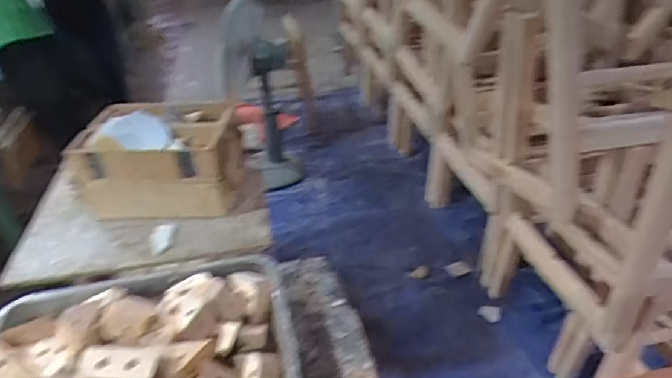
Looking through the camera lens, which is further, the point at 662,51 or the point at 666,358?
the point at 662,51

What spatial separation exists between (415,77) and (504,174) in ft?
2.65

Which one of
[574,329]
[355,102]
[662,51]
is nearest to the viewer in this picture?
[662,51]

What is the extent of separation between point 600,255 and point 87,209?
1.17 m

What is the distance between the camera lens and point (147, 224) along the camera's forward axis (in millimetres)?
1072

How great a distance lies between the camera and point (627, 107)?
3.655 ft

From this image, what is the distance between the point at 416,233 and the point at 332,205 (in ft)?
1.34

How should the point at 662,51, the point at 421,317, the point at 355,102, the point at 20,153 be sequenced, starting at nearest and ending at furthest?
the point at 662,51
the point at 421,317
the point at 20,153
the point at 355,102

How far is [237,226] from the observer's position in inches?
41.85

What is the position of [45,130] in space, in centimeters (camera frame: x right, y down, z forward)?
(-114.9, -23.0, 189.3)

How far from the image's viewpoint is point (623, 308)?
91.9 cm

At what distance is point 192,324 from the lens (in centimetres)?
60.3

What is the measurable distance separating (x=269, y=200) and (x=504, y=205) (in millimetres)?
1124

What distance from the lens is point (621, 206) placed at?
1.13 meters

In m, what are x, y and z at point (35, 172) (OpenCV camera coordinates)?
(-1.150, -0.061, 1.836)

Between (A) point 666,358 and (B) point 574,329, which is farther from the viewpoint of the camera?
(B) point 574,329

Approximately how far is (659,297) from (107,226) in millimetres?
1130

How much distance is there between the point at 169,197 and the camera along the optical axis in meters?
1.06

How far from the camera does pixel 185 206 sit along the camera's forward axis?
3.533 ft

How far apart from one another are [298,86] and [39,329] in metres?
1.85

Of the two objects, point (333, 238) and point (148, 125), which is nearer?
point (148, 125)

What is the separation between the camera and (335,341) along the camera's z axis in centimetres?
66.9

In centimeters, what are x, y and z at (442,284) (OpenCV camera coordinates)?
(38.2, 34.3, 172.5)
